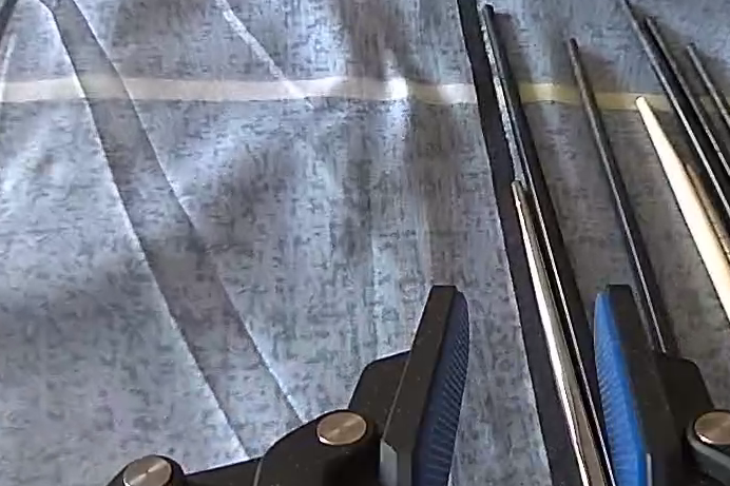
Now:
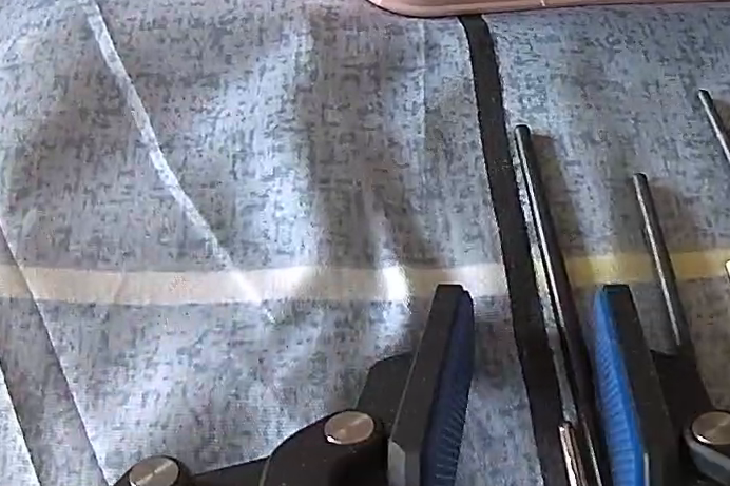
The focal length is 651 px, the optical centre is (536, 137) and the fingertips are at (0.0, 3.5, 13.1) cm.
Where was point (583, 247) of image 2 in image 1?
[530, 78]
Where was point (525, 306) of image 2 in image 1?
[489, 113]
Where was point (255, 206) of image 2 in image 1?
[301, 42]
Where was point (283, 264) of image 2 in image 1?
[320, 76]
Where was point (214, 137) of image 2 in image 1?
[271, 3]
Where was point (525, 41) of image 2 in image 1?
out of view
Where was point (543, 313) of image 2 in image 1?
[503, 121]
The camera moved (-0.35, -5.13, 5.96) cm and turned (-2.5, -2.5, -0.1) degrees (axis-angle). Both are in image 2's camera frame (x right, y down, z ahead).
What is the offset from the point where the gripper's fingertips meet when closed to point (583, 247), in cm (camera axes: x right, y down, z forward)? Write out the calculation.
Same point in image 1: (530, 78)
Lens distortion: small
With the camera's turn undone = (530, 78) rotated by (2.5, 2.5, 0.1) degrees = (559, 49)
Disparity in y = 49 - 247 = -198 px
Pixels from centre = 49 - 137 = -88 px
Depth = (focal length × move down - pixels from centre × move ahead) / disparity = (651 × (-5.13) - (-88) × 5.96) / (-198) = (-3339.63 - (-524.48)) / (-198) = -2815.15 / (-198) = 14.2 cm
Right of the camera = (x - centre x) × depth / focal length = (583 - 536) × 14.2 / 651 = 1.0 cm
Down from the camera = (y - centre y) × depth / focal length = (247 - 137) × 14.2 / 651 = 2.4 cm
From the fingertips = (right, down, depth) - fingertips = (1.0, 2.4, 14.2) - (0.0, 3.5, 13.1) = (1.0, -1.1, 1.1) cm
Between the fingers? maybe
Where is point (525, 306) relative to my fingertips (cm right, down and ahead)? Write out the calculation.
Same point in image 1: (489, 113)
Lens distortion: small
With the camera's turn undone = (489, 113) rotated by (2.5, 2.5, 0.1) degrees = (517, 85)
Disparity in y = 85 - 306 = -221 px
Pixels from centre = 85 - 137 = -52 px
Depth = (focal length × move down - pixels from centre × move ahead) / disparity = (651 × (-5.13) - (-52) × 5.96) / (-221) = (-3339.63 - (-309.92)) / (-221) = -3029.71 / (-221) = 13.7 cm
Right of the camera = (x - centre x) × depth / focal length = (525 - 536) × 13.7 / 651 = -0.2 cm
Down from the camera = (y - centre y) × depth / focal length = (306 - 137) × 13.7 / 651 = 3.6 cm
From the fingertips = (right, down, depth) - fingertips = (-0.2, 3.6, 13.7) - (0.0, 3.5, 13.1) = (-0.2, 0.1, 0.6) cm
Between the fingers? maybe
